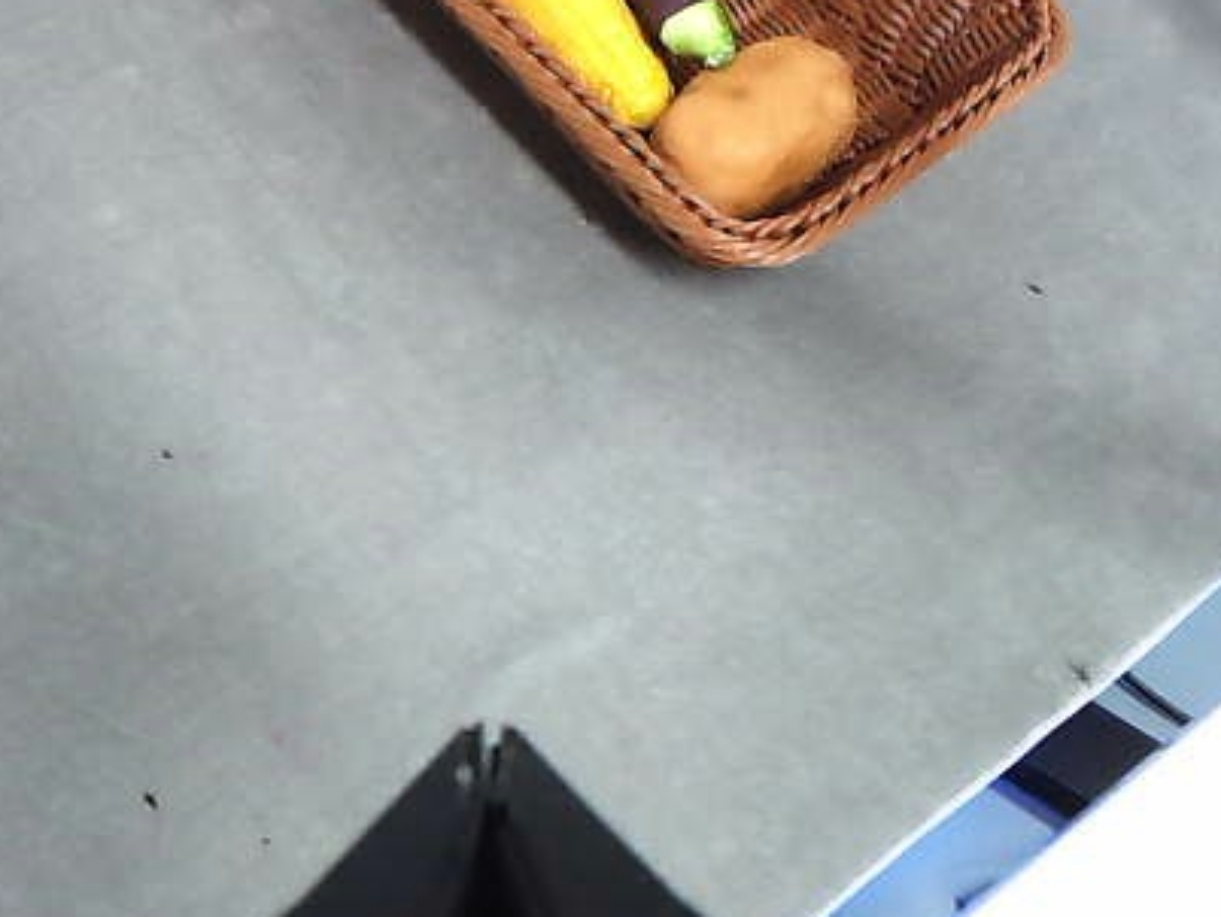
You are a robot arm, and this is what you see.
Q1. How wide does the potato at (751, 129) measure? A rough figure will do.
A1. 53 mm

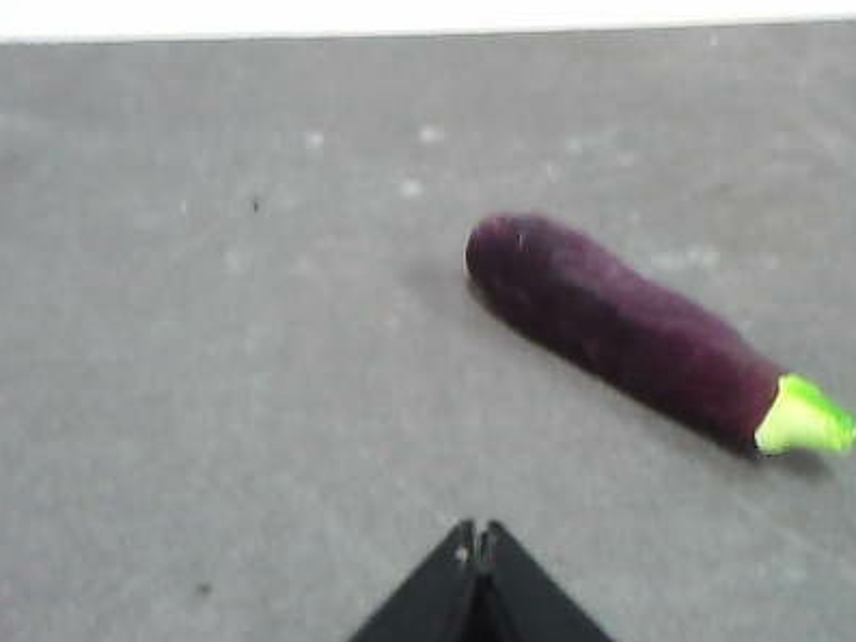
Q2. How wide does the eggplant at (550, 281) measure? A rough figure will do.
A2. 38 mm

